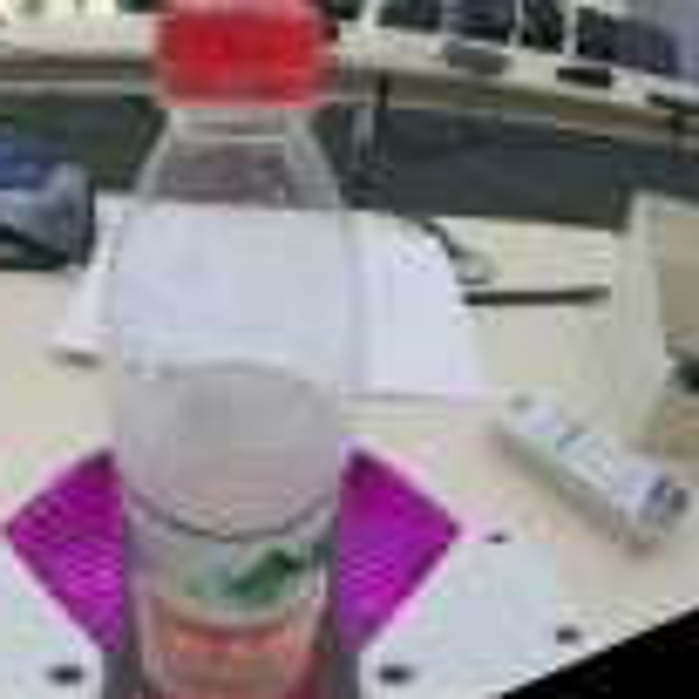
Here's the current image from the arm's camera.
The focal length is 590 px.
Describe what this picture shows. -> A clear plastic bottle stands close to the camera between ribbed purple gripper fingers, with papers, a small white box and other items on a pale table behind it.
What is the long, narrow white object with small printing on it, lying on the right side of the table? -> It looks like a small white box with printed text and a spot of blue at one end.
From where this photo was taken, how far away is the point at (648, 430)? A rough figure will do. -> 36 cm
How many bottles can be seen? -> One bottle.
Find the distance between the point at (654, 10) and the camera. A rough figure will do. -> 336 cm
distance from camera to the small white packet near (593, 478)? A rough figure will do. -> 31 cm
